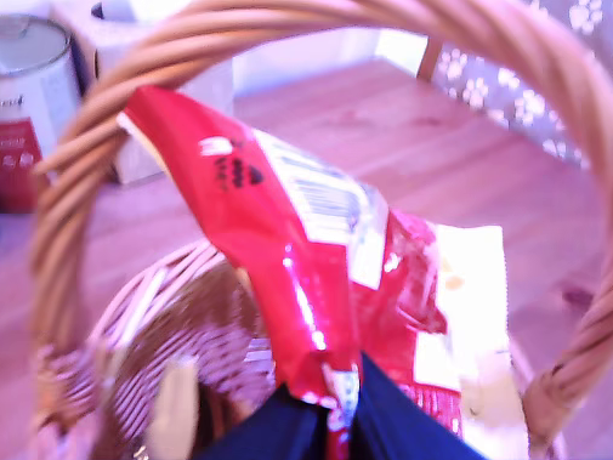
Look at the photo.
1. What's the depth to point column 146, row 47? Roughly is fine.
11 cm.
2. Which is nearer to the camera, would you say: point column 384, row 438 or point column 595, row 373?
Point column 384, row 438.
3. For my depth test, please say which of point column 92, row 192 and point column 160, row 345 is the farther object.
Point column 160, row 345.
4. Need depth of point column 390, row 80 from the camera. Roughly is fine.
67 cm.
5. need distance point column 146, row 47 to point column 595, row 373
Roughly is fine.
14 cm.
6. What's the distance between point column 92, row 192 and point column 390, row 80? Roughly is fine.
59 cm.
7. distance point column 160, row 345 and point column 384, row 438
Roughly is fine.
16 cm.
